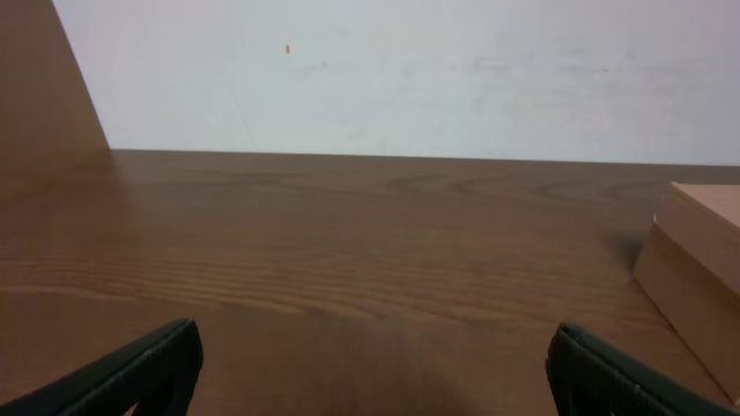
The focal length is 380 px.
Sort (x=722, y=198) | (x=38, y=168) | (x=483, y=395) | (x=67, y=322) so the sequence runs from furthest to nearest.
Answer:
1. (x=38, y=168)
2. (x=67, y=322)
3. (x=722, y=198)
4. (x=483, y=395)

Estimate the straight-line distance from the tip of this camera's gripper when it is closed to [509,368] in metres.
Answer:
0.227

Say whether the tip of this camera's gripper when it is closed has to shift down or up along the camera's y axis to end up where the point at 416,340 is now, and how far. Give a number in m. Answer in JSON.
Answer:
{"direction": "down", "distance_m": 0.072}

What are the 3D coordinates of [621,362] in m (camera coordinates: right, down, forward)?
(0.048, 0.030, 0.072)

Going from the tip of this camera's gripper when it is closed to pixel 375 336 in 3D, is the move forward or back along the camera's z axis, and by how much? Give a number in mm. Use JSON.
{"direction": "forward", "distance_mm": 211}

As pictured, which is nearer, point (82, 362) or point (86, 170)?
point (82, 362)

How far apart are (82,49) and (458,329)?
70.9 centimetres

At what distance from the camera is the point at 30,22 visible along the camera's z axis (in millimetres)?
538

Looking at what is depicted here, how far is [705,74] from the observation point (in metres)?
0.522

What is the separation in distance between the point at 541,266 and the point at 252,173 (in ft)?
1.392

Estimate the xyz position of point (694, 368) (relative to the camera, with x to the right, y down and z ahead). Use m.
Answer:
(0.238, 0.118, 0.275)

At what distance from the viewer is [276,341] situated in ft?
0.996

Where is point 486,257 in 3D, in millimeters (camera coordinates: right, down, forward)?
(118, 51, 390)

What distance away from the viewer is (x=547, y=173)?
55.3 cm

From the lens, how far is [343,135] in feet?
2.062

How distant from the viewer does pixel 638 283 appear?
35.2cm

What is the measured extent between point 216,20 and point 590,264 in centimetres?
59.2

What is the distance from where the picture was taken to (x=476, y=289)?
1.148 feet

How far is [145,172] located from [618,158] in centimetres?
75.7

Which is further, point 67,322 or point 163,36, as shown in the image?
point 163,36

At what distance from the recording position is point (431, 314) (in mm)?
325

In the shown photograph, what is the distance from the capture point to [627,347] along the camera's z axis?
0.292 metres

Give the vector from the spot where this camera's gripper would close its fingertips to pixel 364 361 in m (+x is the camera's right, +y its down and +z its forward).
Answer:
(-0.005, 0.083, 0.191)

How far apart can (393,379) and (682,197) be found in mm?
268

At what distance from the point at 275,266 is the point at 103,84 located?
50.6 cm

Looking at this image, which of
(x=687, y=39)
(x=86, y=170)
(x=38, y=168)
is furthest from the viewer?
(x=86, y=170)

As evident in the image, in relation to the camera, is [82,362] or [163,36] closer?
[82,362]
